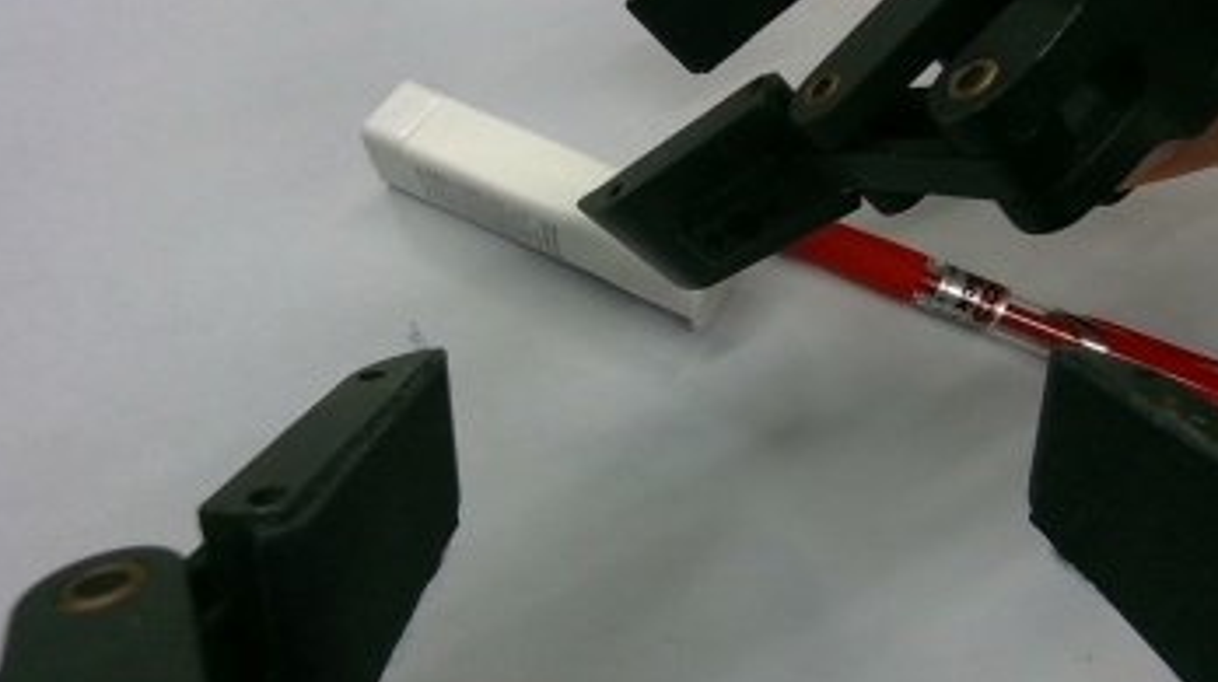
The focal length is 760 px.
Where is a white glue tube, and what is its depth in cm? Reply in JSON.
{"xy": [481, 169], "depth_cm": 16.8}
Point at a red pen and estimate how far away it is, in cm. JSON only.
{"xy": [880, 264], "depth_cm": 17.7}
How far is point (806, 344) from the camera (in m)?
0.17
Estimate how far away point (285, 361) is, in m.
0.16
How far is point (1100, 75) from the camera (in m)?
0.08
